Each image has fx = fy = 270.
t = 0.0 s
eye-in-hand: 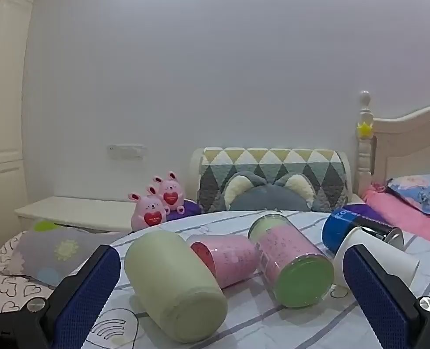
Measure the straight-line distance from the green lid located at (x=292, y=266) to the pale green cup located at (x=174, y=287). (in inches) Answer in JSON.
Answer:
{"result_in": 4.5}
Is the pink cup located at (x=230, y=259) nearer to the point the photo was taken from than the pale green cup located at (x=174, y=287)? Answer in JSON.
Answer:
{"result": false}
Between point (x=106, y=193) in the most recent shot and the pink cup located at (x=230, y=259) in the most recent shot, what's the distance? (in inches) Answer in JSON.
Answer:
{"result_in": 56.6}
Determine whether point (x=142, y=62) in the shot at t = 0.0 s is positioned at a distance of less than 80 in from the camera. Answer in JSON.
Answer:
{"result": true}
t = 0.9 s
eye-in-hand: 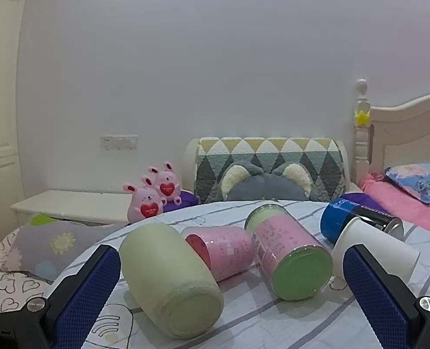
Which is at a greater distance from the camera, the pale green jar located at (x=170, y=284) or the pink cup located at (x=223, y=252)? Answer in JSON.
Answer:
{"result": "pink cup"}
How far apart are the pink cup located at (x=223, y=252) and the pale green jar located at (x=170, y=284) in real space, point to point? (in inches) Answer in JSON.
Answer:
{"result_in": 3.7}
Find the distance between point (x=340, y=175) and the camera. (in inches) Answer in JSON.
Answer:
{"result_in": 42.8}
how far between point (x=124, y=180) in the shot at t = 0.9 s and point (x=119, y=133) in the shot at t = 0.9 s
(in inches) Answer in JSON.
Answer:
{"result_in": 10.5}
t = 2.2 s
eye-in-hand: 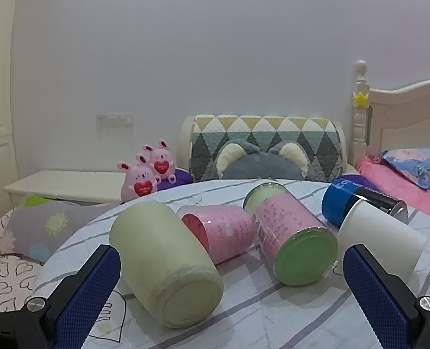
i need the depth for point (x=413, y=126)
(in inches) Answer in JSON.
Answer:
{"result_in": 44.5}
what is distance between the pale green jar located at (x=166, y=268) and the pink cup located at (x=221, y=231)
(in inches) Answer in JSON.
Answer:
{"result_in": 3.8}
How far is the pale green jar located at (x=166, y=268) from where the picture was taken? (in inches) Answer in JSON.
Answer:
{"result_in": 7.0}
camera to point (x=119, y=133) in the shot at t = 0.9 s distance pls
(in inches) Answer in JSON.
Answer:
{"result_in": 57.0}
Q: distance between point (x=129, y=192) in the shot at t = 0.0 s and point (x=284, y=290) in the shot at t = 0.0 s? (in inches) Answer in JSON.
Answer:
{"result_in": 54.8}
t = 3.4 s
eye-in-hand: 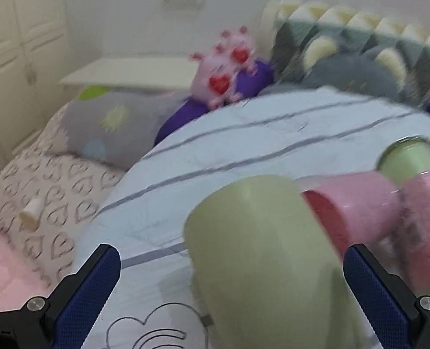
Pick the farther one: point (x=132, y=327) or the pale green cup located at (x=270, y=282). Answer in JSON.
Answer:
{"result": "point (x=132, y=327)"}
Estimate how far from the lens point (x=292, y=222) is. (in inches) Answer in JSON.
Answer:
{"result_in": 4.8}
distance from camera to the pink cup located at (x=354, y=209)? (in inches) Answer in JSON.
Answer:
{"result_in": 5.8}
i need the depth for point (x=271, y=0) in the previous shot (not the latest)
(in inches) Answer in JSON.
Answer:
{"result_in": 43.2}
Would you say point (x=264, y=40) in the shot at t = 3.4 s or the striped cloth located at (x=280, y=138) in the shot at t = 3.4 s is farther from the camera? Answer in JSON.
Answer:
{"result": "point (x=264, y=40) in the shot at t = 3.4 s"}
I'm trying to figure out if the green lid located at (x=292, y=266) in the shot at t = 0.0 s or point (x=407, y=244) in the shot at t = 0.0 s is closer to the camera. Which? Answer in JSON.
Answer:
{"result": "green lid located at (x=292, y=266) in the shot at t = 0.0 s"}
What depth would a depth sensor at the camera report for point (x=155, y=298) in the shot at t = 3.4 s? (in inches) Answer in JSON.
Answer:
{"result_in": 6.3}
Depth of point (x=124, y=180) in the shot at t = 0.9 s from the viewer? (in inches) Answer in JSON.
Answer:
{"result_in": 59.2}
